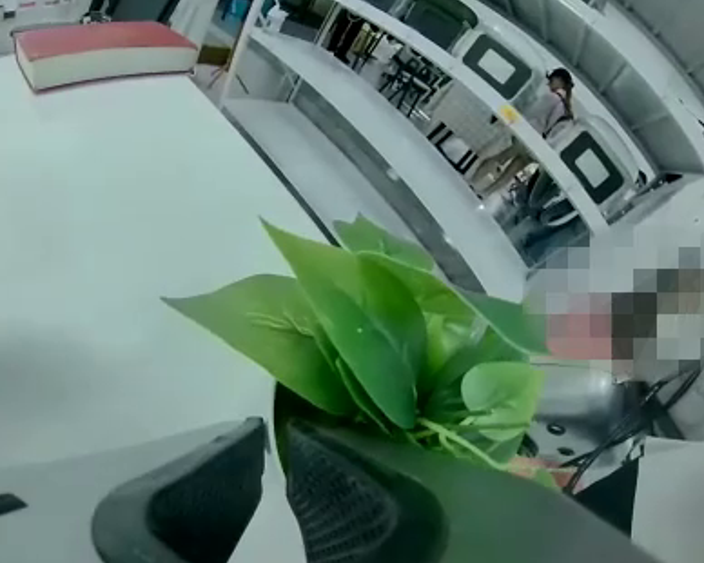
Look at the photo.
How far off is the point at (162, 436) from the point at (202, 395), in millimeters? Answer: 41mm
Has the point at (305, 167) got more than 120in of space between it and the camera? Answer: no
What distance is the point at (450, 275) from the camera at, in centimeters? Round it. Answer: 177cm
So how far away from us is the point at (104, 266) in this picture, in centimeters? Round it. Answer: 16cm
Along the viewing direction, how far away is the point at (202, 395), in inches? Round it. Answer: 7in
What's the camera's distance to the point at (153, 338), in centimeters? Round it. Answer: 16cm
